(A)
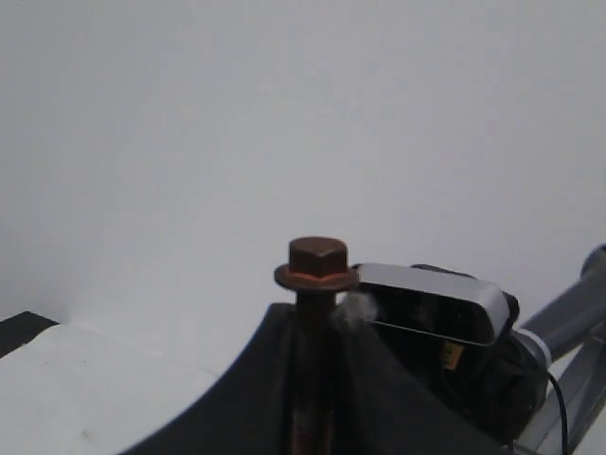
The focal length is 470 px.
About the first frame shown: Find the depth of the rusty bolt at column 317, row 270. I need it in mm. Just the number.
101

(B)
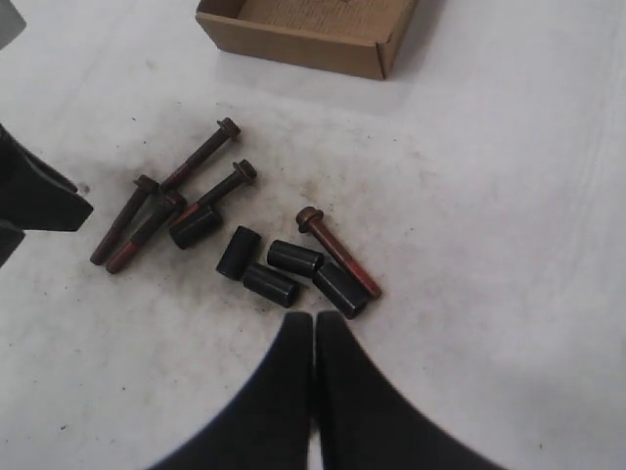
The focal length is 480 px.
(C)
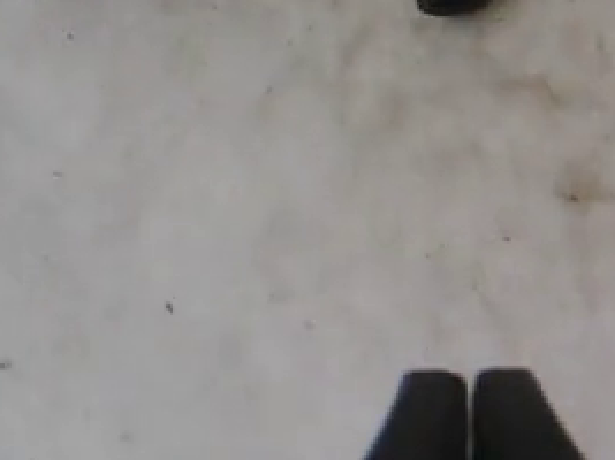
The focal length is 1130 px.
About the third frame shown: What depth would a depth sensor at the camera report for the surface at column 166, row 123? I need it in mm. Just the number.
295

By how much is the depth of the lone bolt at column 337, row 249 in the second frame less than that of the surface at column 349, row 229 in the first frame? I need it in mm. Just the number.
355

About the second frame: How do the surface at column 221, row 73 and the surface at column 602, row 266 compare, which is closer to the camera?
surface at column 602, row 266

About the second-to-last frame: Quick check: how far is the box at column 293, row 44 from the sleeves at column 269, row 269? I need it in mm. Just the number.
166

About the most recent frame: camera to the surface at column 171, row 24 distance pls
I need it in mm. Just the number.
298

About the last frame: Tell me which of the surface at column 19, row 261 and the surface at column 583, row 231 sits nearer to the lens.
surface at column 583, row 231

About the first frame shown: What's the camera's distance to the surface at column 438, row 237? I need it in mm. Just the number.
635

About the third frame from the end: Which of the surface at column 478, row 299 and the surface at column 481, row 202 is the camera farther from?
surface at column 481, row 202

